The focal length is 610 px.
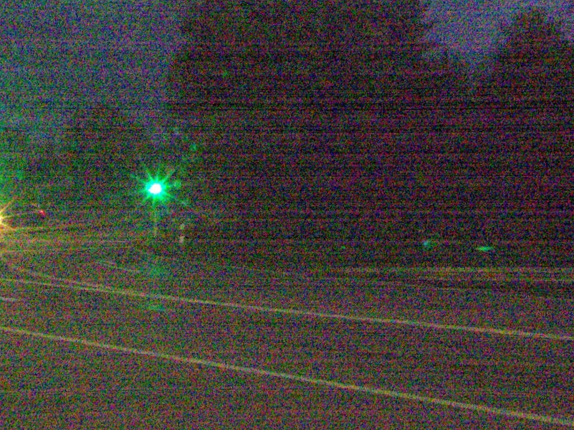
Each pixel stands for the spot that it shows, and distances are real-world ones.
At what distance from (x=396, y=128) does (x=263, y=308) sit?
12178 mm

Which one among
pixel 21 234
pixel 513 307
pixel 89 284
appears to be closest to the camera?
pixel 513 307

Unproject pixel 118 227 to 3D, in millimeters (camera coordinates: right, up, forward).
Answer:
(-11099, -782, 39933)

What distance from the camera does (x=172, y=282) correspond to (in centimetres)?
1344

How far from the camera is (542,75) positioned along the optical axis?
64.6 feet

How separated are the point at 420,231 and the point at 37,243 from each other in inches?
679

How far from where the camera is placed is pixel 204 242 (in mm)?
24859

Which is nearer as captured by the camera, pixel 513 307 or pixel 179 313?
pixel 179 313

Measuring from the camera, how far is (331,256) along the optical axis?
64.9 ft

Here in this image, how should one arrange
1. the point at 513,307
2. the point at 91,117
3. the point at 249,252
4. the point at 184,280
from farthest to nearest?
the point at 91,117, the point at 249,252, the point at 184,280, the point at 513,307

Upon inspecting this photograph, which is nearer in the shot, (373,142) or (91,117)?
(373,142)

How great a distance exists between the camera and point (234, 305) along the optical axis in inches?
411

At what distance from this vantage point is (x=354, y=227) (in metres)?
20.5

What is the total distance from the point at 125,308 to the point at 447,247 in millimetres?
10964

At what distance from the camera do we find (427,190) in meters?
18.7

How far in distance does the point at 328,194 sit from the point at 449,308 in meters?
11.2

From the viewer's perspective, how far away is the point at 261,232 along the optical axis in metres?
25.3

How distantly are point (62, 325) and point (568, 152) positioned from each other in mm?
13820

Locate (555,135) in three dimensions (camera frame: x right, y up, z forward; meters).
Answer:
(7.37, 2.10, 16.94)

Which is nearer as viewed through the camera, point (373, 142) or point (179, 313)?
point (179, 313)

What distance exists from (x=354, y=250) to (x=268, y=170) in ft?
24.4

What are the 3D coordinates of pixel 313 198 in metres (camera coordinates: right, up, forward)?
(0.97, 0.58, 22.53)

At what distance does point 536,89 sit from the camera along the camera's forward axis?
1717cm
